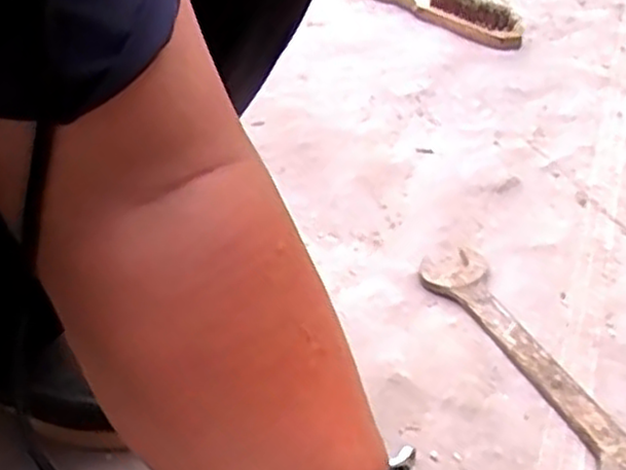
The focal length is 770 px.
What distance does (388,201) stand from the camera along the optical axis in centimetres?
75.1

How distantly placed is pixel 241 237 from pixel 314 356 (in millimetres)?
50

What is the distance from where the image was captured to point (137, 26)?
0.768ft

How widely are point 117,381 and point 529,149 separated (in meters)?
0.602

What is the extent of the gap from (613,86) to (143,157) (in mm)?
744

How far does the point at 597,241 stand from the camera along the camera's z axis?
2.246ft

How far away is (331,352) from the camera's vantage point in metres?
0.283

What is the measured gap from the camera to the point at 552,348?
1.951 ft

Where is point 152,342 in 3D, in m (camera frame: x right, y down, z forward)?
(-0.054, 0.037, 0.264)

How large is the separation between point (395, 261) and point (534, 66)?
40.5cm

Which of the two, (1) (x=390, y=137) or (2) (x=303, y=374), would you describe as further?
(1) (x=390, y=137)

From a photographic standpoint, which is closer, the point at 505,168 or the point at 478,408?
the point at 478,408

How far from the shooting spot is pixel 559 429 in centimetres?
54.1

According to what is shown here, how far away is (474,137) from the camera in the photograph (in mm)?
803

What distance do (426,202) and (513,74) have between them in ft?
0.888

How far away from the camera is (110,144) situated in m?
0.257

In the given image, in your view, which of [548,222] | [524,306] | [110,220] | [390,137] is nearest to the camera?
[110,220]

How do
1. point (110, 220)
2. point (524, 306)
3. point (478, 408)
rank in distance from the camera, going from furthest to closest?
point (524, 306) > point (478, 408) > point (110, 220)

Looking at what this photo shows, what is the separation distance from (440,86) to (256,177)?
63.6cm

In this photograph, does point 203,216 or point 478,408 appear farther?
point 478,408

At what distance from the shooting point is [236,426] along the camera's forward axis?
0.264 m

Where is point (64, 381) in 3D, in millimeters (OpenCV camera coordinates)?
(-170, 100, 534)

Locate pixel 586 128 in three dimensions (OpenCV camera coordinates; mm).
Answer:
(288, -113, 802)
